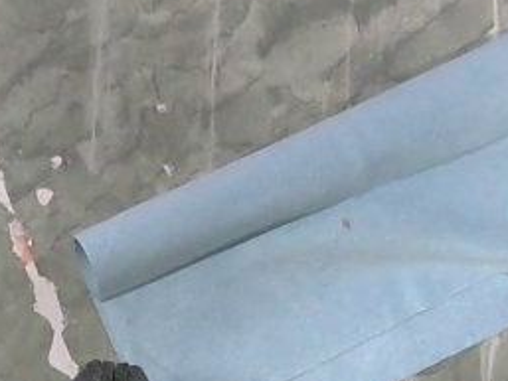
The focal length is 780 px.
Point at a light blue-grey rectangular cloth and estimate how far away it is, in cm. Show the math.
Pixel: (313, 273)
Edges: (305, 131), (416, 371)
Span in pixels = √((416 - 305)² + (371 - 131)²) = 264 px
Actual span ≈ 6.8 cm
Depth = focal length · actual span / span in pixels = 780 · 6.8 / 264 = 20.1 cm
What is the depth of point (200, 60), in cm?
19.1
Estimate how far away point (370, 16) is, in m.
0.20
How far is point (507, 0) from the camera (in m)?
0.20
